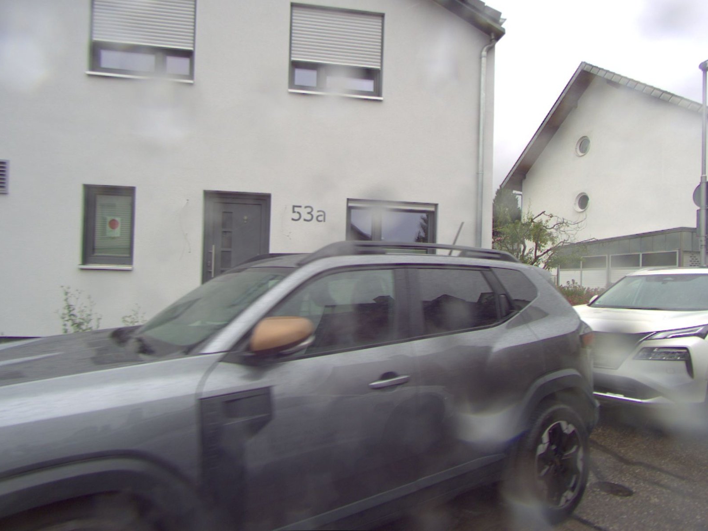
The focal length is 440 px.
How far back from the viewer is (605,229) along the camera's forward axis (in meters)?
22.5

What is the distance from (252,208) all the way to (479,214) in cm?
391

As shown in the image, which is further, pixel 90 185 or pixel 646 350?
pixel 90 185

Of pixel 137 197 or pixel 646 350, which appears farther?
pixel 137 197

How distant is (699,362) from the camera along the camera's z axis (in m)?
4.13

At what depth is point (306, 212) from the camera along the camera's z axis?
716 cm

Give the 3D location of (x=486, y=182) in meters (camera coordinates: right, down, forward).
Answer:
(2.31, -1.38, 7.73)

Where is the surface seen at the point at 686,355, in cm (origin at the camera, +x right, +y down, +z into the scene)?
(303, 79, 412)

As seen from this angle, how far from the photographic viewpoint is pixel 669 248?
16663 mm

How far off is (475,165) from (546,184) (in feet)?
69.7

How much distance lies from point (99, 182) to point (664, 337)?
24.4ft

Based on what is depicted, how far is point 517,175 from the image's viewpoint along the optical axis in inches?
1138

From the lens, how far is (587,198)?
2360 cm

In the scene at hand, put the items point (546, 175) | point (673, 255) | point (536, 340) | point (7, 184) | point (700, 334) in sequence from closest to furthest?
1. point (536, 340)
2. point (700, 334)
3. point (7, 184)
4. point (673, 255)
5. point (546, 175)

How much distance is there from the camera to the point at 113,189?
6692 mm

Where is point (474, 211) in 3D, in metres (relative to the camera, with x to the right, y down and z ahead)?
(2.05, -0.89, 7.57)

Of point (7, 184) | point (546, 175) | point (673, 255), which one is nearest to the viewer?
point (7, 184)

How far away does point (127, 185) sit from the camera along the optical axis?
6620mm

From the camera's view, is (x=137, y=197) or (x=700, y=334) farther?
(x=137, y=197)

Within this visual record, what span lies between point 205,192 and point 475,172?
458cm

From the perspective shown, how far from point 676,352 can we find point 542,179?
24723mm

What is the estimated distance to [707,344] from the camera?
4.23 meters

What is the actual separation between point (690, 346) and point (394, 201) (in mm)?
4477
